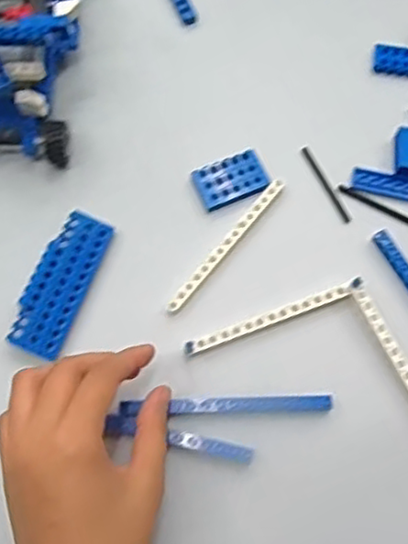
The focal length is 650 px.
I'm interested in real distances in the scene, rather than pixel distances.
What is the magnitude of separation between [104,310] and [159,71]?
0.619ft

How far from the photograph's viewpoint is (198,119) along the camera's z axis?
467mm

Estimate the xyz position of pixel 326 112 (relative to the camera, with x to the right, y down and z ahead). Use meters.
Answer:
(0.088, -0.115, 0.465)

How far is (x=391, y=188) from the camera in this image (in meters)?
0.448

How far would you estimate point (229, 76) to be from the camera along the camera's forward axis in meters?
0.477

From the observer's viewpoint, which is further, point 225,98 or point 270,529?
point 225,98

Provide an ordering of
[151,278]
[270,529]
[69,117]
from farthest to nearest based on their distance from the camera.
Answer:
[69,117] > [151,278] > [270,529]

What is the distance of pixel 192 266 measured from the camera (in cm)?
42.7

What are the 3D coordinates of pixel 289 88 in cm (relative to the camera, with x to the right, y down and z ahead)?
(6.2, -13.4, 47.1)

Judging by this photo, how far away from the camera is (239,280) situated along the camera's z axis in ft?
1.402

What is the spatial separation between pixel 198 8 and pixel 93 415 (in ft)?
1.079

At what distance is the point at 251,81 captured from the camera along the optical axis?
0.475 metres

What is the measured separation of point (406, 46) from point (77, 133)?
0.832 feet

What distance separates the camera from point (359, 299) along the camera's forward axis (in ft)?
1.342

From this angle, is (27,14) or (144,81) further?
(144,81)

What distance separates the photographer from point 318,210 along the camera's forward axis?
44.5 cm

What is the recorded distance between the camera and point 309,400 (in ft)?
1.285

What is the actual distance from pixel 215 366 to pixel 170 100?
198 mm

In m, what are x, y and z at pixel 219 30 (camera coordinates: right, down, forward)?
(0.012, -0.183, 0.490)

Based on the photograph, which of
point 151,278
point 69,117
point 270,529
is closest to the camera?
point 270,529

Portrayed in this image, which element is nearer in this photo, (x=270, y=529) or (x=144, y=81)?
(x=270, y=529)

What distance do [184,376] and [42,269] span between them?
112 mm

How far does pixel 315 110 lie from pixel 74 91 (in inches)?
6.88
